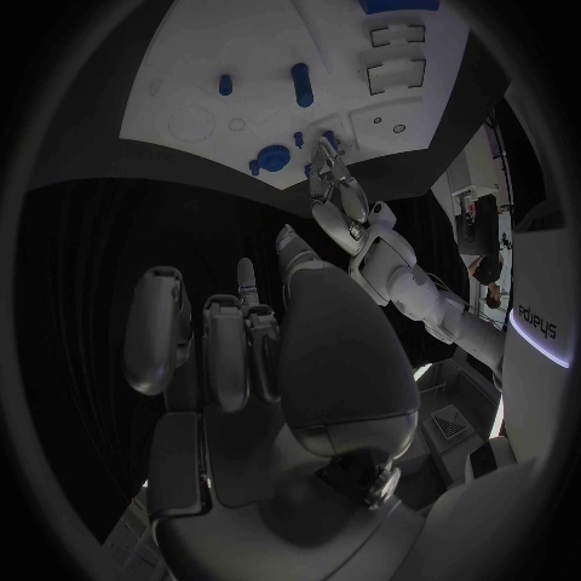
[request] Can you tell me which is farther away, the point at (153,172) or the point at (164,151)?
[reply] The point at (153,172).
[request] what is distance between the point at (164,151) and the point at (420,247)
[reply] 150.6 centimeters.
[request] Identify the one closer to the camera: the point at (385,196) or the point at (407,216).
[reply] The point at (385,196).
[request] Check the photo: how much farther is the point at (420,247) than the point at (243,164)?
[reply] 73.0 centimeters.
[request] How far is the point at (407,216) from the point at (153,172)?
[reply] 147.2 centimeters.
[request] The point at (385,196) to the point at (243,164), how far?
[reply] 58.3 centimeters.
[request] depth of the point at (404,216)
[reply] 101.6 centimeters.
